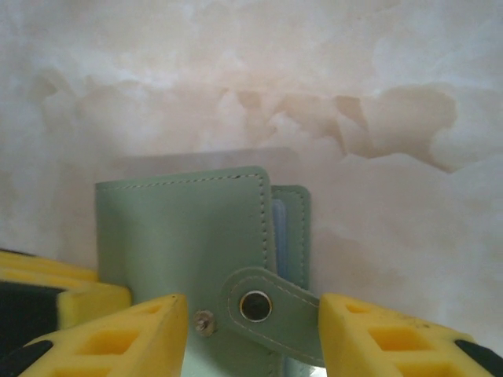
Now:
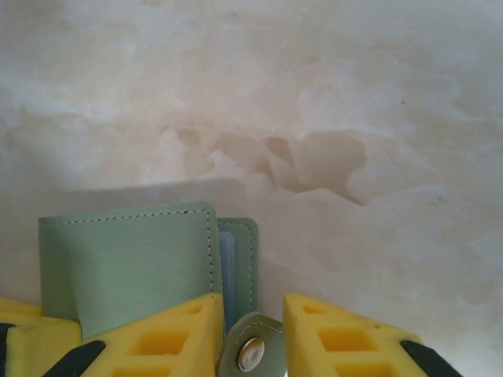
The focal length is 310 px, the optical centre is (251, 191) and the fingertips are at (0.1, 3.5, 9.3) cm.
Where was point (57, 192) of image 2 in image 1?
[120, 159]
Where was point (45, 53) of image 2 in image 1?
[108, 21]
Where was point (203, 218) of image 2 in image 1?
[256, 183]
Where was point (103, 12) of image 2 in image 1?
out of view
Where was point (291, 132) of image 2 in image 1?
[364, 89]
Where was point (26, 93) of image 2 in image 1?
[92, 63]
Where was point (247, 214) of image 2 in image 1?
[311, 181]
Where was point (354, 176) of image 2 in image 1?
[441, 138]
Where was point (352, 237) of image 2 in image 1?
[436, 209]
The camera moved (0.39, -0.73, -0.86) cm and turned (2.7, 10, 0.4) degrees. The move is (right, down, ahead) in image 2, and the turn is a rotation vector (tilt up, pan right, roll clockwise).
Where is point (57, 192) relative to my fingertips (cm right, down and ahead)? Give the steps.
In image 1: (120, 159)
Lens distortion: small
Without the rotation = (120, 159) rotated by (-2.7, -10, -0.4) degrees = (51, 173)
Disparity in y = 173 − 192 = -19 px
Pixels from centre = 173 − 191 = -18 px
Depth = (focal length × move down − pixels from centre × move ahead) ÷ disparity = (310 × (-0.73) − (-18) × (-0.86)) ÷ (-19) = (-226.3 − 15.48) ÷ (-19) = -241.78 ÷ (-19) = 12.7 cm
Right of the camera = (x − centre x) × depth ÷ focal length = (57 − 251) × 12.7 ÷ 310 = -7.9 cm
Down from the camera = (y − centre y) × depth ÷ focal length = (192 − 191) × 12.7 ÷ 310 = 0.0 cm
Offset = (right, down, depth) − fingertips = (-7.9, 0.0, 12.7) − (0.1, 3.5, 9.3) = (-8.0, -3.5, 3.4) cm
Between the fingers? no
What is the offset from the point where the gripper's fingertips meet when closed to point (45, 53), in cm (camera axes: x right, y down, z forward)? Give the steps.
In image 1: (108, 21)
Lens distortion: small
Without the rotation = (108, 21) rotated by (-2.7, -10, -0.4) degrees = (40, 24)
Disparity in y = 24 − 53 = -29 px
Pixels from centre = 24 − 191 = -167 px
Depth = (focal length × move down − pixels from centre × move ahead) ÷ disparity = (310 × (-0.73) − (-167) × (-0.86)) ÷ (-29) = (-226.3 − 143.62) ÷ (-29) = -369.92 ÷ (-29) = 12.8 cm
Right of the camera = (x − centre x) × depth ÷ focal length = (45 − 251) × 12.8 ÷ 310 = -8.5 cm
Down from the camera = (y − centre y) × depth ÷ focal length = (53 − 191) × 12.8 ÷ 310 = -5.7 cm
Offset = (right, down, depth) − fingertips = (-8.5, -5.7, 12.8) − (0.1, 3.5, 9.3) = (-8.6, -9.2, 3.5) cm
Between the fingers? no
